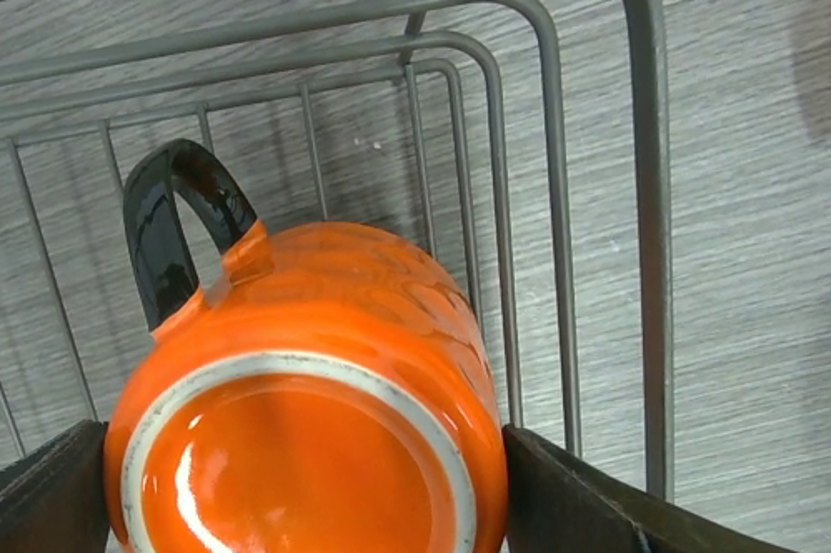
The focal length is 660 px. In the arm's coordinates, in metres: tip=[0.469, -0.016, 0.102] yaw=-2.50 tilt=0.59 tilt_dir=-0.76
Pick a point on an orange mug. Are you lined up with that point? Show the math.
Orange mug: at (305, 462)
Where the gripper would land: (308, 438)
Offset right in the image ~ 0.003 m
Offset up in the image ~ 0.008 m, ignoring height (the point only appears below the landing spot because of the viewpoint)
Image right, in the arm's axes = (cos(yaw), sin(yaw)) = (cos(-2.50), sin(-2.50)) = (-0.801, -0.598)
Image up, in the arm's axes = (-sin(yaw), cos(yaw)) = (0.598, -0.801)
Move = offset right * image right + offset up * image up = 0.003 * (-0.801, -0.598) + 0.008 * (0.598, -0.801) = (0.002, -0.008) m
Target = tip + move = (0.469, -0.016) + (0.002, -0.008) = (0.471, -0.024) m
Length of the move = sqrt(0.002**2 + (-0.008)**2) = 0.008 m
Lined up (within 0.02 m)? 0.008 < 0.02, so yes
